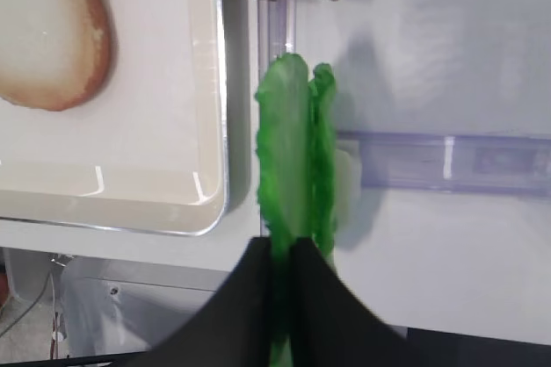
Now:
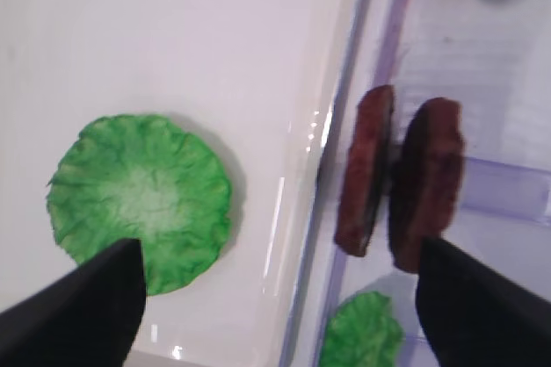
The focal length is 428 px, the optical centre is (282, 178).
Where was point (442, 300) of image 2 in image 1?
on the gripper
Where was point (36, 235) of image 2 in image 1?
out of view
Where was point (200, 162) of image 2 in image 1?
out of view
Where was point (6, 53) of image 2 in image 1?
out of view
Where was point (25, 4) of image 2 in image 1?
out of view
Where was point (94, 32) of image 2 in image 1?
out of view
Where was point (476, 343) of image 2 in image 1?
on the gripper
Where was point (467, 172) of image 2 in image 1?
out of view
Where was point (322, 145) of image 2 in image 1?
out of view
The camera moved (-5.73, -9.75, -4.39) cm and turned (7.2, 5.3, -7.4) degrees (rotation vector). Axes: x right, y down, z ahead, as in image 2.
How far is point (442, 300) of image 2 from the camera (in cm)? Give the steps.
Match in image 1: it moves with the camera, so can't triangulate
Depth by eye ≈ 10.6 cm
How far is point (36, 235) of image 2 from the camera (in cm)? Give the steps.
Match in image 1: out of view, so can't triangulate
Depth by eye ≈ 31.8 cm
